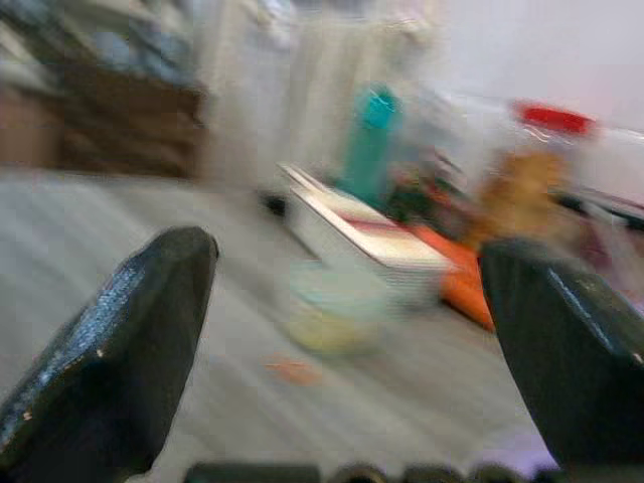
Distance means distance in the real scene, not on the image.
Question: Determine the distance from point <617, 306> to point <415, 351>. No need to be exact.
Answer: 310 millimeters.

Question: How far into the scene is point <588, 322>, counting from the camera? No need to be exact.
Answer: 63 millimeters.

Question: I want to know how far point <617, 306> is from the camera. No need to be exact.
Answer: 64 millimeters.

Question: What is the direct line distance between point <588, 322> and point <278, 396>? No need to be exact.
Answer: 227 millimeters.

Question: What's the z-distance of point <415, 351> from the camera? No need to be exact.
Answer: 359 millimeters.

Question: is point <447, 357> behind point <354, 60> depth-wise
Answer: No.

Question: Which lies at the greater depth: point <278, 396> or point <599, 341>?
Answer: Point <278, 396>.

